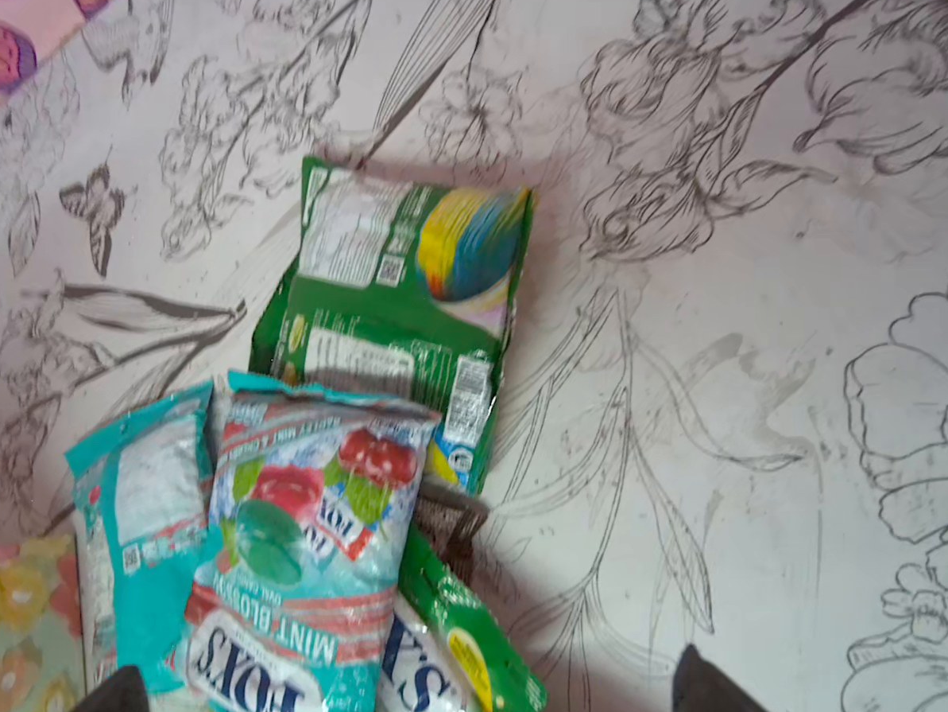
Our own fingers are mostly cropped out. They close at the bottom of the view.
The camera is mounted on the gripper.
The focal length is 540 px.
For the arm to point straight at the green packet near (388,314), its up/down shift in the gripper's own frame is 5 millimetres up.
Along the tool axis, the teal packet near (320,453) sits beyond the tool tip by 138 millimetres.
To bring the tool in line with the teal packet near (320,453), nudge it left.
For the fingertips to be even with the green packet near (388,314), the arm must advance 174 millimetres.
